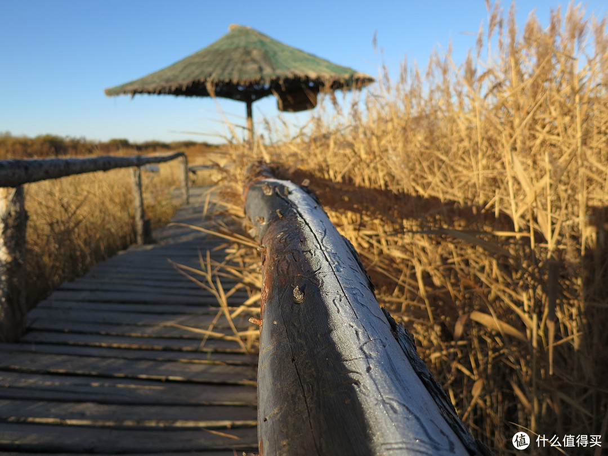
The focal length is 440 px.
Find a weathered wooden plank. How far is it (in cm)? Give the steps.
Position in the image: (131, 341)
Opposite edges: (22, 337), (241, 348)
Apparent size = sqrt((241 - 22)^2 + (348 - 337)^2) = 219 px
Physical size ≈ 113.0 cm
Depth = focal length * physical size / apparent size = 440 * 113.0 / 219 = 227.0 cm
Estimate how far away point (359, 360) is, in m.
1.002
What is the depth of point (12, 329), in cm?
223.2
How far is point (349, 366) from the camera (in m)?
0.997
